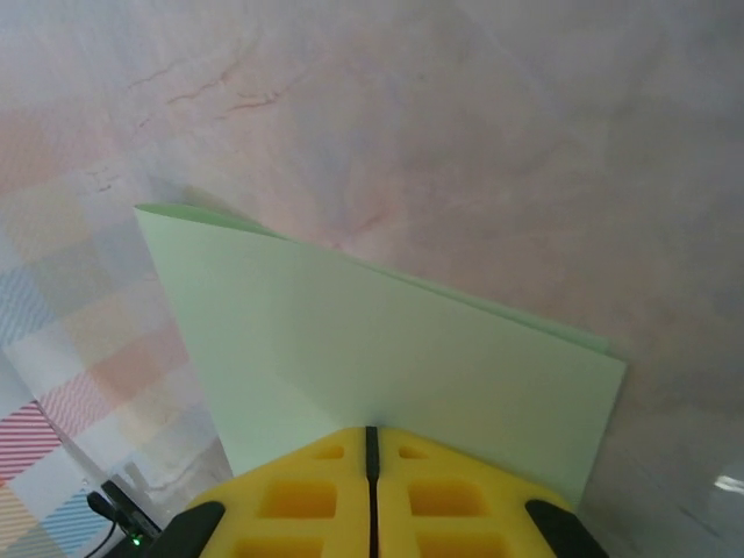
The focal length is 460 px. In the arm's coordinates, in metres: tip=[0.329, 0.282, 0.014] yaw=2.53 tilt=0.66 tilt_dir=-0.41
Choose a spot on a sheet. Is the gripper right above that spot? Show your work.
Sheet: pixel (385, 337)
Where the gripper would land: (380, 445)
Offset right in the picture ≈ 0.002 m
Offset up in the picture ≈ 0.032 m
Picture right, in the arm's axes = (cos(yaw), sin(yaw)) = (cos(2.53), sin(2.53)) = (-0.819, 0.574)
Picture up, in the arm's axes = (-sin(yaw), cos(yaw)) = (-0.574, -0.819)
Move = offset right × picture right + offset up × picture up = 0.002 × (-0.819, 0.574) + 0.032 × (-0.574, -0.819) = (-0.020, -0.025) m
Target = tip + move = (0.329, 0.282) + (-0.020, -0.025) = (0.309, 0.257) m
Distance to move = √((-0.020)² + (-0.025)²) = 0.032 m
Lined up (within 0.02 m)? 0.032 ≥ 0.02, so no
